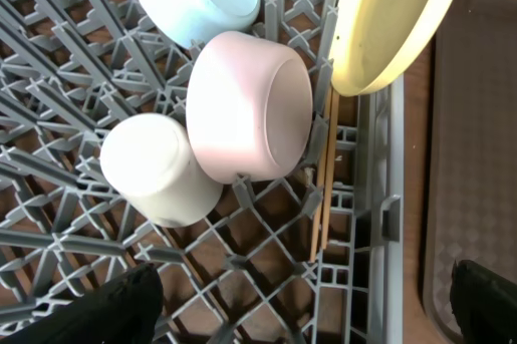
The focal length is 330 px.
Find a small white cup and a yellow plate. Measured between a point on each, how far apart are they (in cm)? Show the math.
Small white cup: at (153, 172), depth ≈ 20.5 cm
Yellow plate: at (392, 12), depth ≈ 27.6 cm
Offset across the image ≈ 21.7 cm
Depth offset = 27.6 − 20.5 = 7.1 cm
Distance = √(offset across the image² + depth offset²) = √(21.7² + 7.1²) = 22.8 cm
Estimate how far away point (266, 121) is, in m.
0.211
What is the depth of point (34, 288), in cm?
26.3
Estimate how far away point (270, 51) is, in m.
0.220
